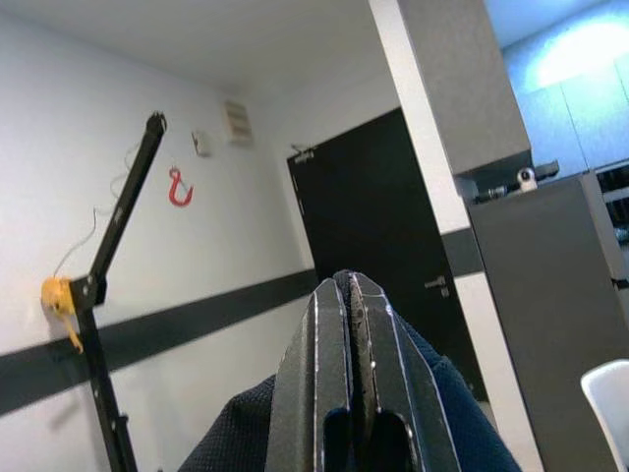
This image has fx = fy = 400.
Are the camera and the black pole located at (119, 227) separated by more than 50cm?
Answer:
Yes.
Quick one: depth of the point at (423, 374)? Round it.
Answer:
7cm.
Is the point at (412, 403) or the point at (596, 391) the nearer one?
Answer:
The point at (412, 403).
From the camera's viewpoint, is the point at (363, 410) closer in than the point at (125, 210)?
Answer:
Yes.
